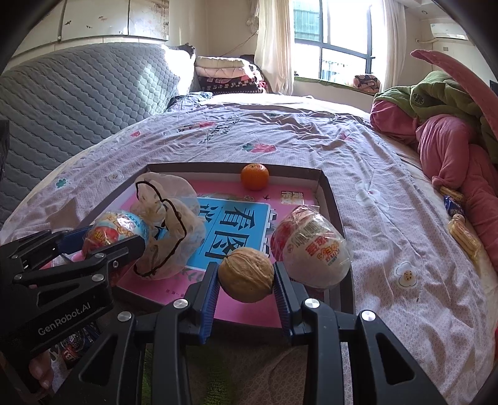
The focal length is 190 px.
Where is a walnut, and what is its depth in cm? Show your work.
Position in the image: (246, 274)
Edge pixels: (218, 275), (274, 275)
Apparent span = 274 - 218 = 56 px
Real span: about 3.2 cm
Distance from the camera = focal length * real span / apparent span = 190 * 3.2 / 56 = 10.9 cm
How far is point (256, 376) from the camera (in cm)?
9.8
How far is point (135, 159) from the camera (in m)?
0.38
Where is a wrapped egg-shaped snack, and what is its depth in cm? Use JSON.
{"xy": [311, 246], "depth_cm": 12.3}
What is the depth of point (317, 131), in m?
0.51
